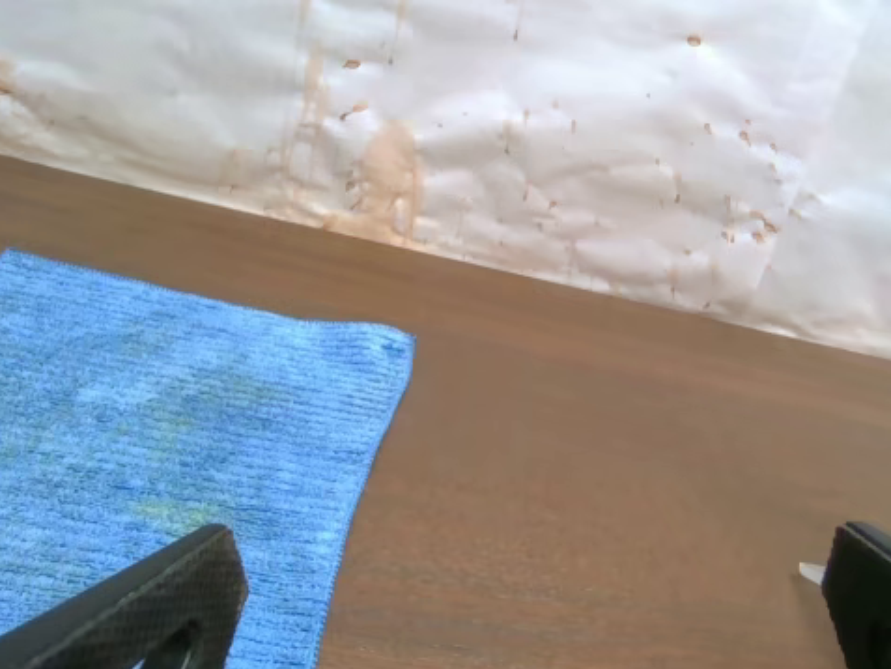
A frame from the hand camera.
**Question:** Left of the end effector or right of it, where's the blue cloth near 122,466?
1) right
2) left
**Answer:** 2

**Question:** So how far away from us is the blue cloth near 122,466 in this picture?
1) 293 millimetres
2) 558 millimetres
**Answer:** 1

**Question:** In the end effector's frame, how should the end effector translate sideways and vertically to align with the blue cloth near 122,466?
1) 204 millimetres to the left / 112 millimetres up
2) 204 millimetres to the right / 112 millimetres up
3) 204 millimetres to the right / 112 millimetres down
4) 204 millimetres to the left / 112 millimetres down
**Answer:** 4

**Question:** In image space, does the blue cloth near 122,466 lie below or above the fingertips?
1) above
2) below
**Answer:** 1

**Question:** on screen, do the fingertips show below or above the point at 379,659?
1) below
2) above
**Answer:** 2

